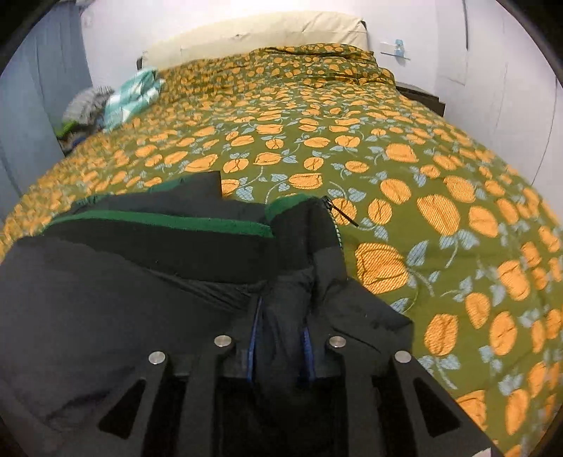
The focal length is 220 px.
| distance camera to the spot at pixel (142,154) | 0.374 m. |
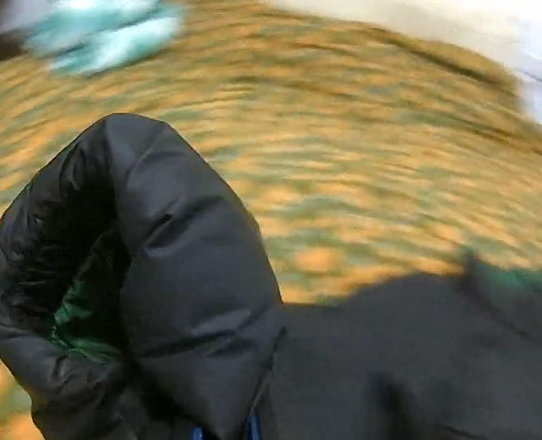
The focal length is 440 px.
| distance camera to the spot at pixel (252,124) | 0.927 m. |
